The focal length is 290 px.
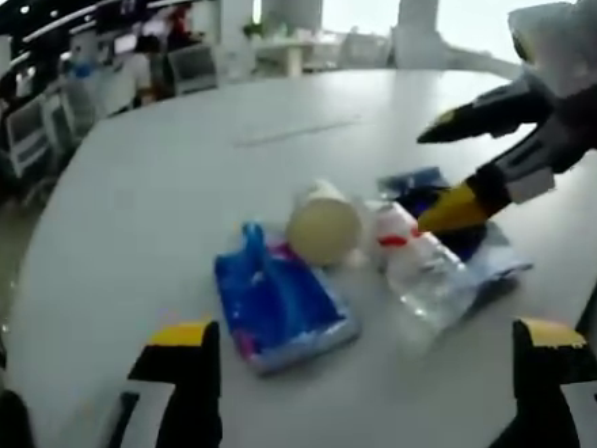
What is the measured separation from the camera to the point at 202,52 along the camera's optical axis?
6.273ft

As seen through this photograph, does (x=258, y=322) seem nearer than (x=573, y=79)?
No

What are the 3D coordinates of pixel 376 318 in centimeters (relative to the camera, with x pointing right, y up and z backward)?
(6.6, -8.4, -23.8)

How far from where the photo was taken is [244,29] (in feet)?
10.012

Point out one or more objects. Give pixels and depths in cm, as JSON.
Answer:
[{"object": "paper cup", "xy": [326, 224], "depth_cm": 26.5}, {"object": "white desk", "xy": [162, 196], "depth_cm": 42.1}, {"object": "blue tissue pack", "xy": [284, 308], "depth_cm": 21.1}]

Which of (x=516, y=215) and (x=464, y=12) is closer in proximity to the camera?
(x=516, y=215)

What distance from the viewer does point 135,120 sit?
0.794 m

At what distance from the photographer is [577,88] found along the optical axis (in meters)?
0.087

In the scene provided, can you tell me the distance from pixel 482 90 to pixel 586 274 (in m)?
1.154

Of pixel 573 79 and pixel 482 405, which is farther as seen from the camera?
pixel 482 405

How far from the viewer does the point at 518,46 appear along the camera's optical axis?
11.1cm

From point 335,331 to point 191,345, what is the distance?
15.2 cm

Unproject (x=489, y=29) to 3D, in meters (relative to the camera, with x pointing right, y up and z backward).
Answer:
(1.560, 1.712, -1.658)

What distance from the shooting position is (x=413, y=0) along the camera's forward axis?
2238mm

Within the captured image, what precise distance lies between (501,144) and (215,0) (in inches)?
237.67

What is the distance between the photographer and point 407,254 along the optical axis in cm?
23.2

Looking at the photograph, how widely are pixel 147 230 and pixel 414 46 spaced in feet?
5.460

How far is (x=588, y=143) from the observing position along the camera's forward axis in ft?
0.337
